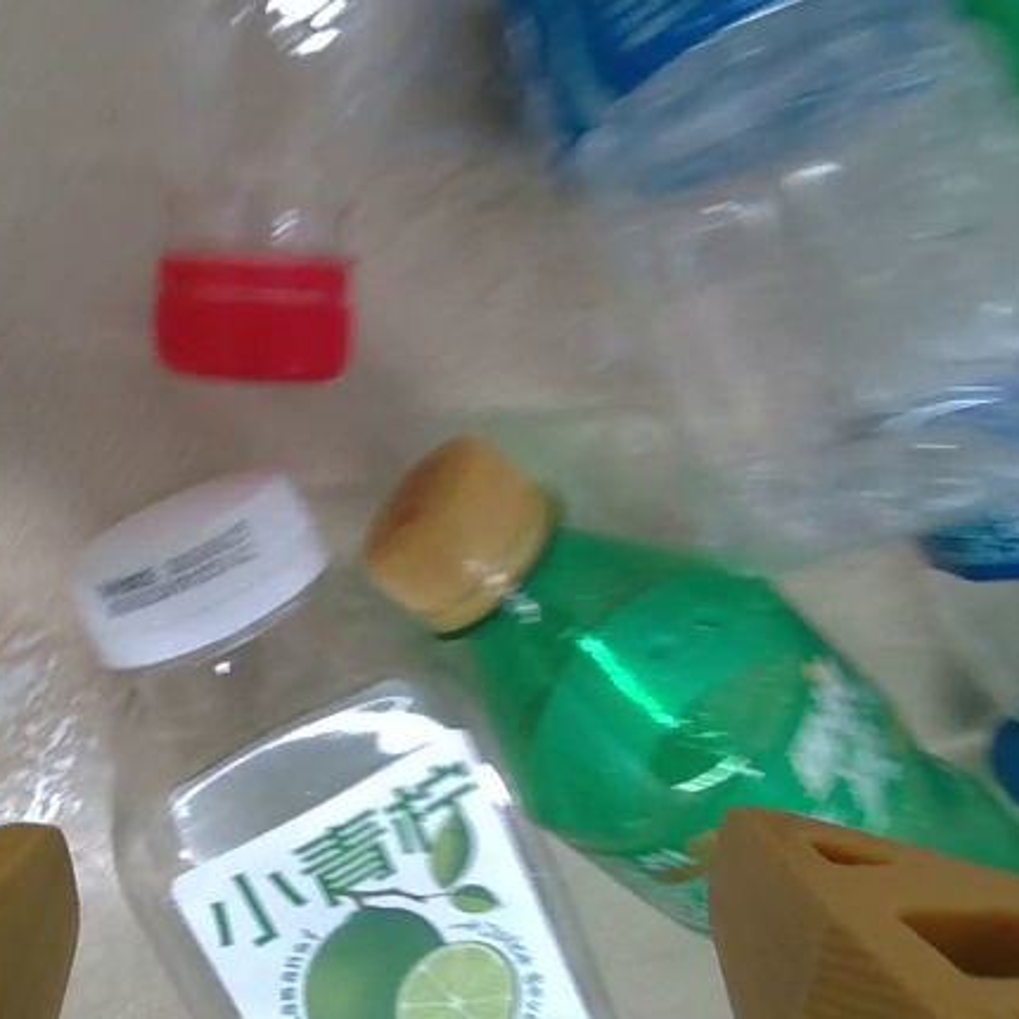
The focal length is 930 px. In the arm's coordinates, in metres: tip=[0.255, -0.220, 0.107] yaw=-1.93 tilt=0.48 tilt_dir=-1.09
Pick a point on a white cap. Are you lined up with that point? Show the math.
White cap: at (204, 562)
Going straight down, the gripper lands at: (270, 707)
Offset right in the image ~ -0.010 m
Offset up in the image ~ 0.024 m
Image right, in the arm's axes = (cos(yaw), sin(yaw)) = (cos(-1.93), sin(-1.93)) = (-0.352, -0.936)
Image up, in the arm's axes = (-sin(yaw), cos(yaw)) = (0.936, -0.352)
Move = offset right * image right + offset up * image up = -0.010 * (-0.352, -0.936) + 0.024 * (0.936, -0.352) = (0.026, 0.001) m
New position = tip + move = (0.255, -0.220) + (0.026, 0.001) = (0.281, -0.219) m
Distance to move = sqrt(0.026**2 + 0.001**2) = 0.026 m
Lined up (within 0.02 m)? 0.026 >= 0.02, so no
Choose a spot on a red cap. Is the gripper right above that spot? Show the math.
Red cap: at (235, 313)
Going straight down, the gripper lands at: (270, 707)
Offset right in the image ~ -0.004 m
Offset up in the image ~ 0.060 m
Image right, in the arm's axes = (cos(yaw), sin(yaw)) = (cos(-1.93), sin(-1.93)) = (-0.352, -0.936)
Image up, in the arm's axes = (-sin(yaw), cos(yaw)) = (0.936, -0.352)
Move = offset right * image right + offset up * image up = -0.004 * (-0.352, -0.936) + 0.060 * (0.936, -0.352) = (0.058, -0.017) m
New position = tip + move = (0.255, -0.220) + (0.058, -0.017) = (0.313, -0.237) m
Distance to move = sqrt(0.058**2 + (-0.017)**2) = 0.060 m
Lined up (within 0.02 m)? 0.060 >= 0.02, so no
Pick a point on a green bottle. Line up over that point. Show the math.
Green bottle: at (662, 697)
Going straight down, the gripper lands at: (270, 707)
Offset right in the image ~ 0.061 m
Offset up in the image ~ 0.000 m
Image right, in the arm's axes = (cos(yaw), sin(yaw)) = (cos(-1.93), sin(-1.93)) = (-0.352, -0.936)
Image up, in the arm's axes = (-sin(yaw), cos(yaw)) = (0.936, -0.352)
Move = offset right * image right + offset up * image up = 0.061 * (-0.352, -0.936) + 0.000 * (0.936, -0.352) = (-0.021, -0.057) m
New position = tip + move = (0.255, -0.220) + (-0.021, -0.057) = (0.234, -0.277) m
Distance to move = sqrt((-0.021)**2 + (-0.057)**2) = 0.061 m
Lined up before moving (within 0.02 m)? 0.061 >= 0.02, so no
